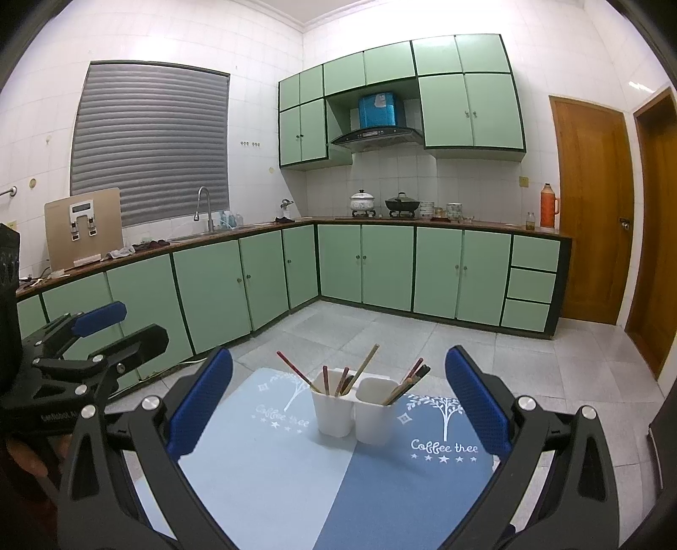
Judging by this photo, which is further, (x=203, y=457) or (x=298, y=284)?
(x=298, y=284)

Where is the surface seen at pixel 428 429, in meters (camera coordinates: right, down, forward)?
(0.178, 0.307, 0.434)

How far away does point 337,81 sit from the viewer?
74.88 inches

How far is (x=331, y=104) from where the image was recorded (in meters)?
2.12

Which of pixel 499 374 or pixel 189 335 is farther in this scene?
pixel 189 335

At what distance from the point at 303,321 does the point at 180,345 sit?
1031 mm

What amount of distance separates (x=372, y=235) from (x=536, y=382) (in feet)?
5.33

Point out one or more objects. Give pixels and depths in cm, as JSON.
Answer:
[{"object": "mat", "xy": [339, 487], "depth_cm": 32.5}]

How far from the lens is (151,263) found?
46.19 inches

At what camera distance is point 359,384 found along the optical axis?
0.43m

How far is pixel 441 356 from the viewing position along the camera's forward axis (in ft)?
4.96

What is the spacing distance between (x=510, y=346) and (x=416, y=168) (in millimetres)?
1741

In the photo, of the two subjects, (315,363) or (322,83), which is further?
(322,83)

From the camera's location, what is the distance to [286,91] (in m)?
2.22

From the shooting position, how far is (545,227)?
4.607 feet

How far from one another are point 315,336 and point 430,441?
4.933 feet

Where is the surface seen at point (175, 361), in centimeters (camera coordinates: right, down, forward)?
(-104.6, 53.9, 134.5)

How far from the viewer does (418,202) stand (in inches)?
81.39
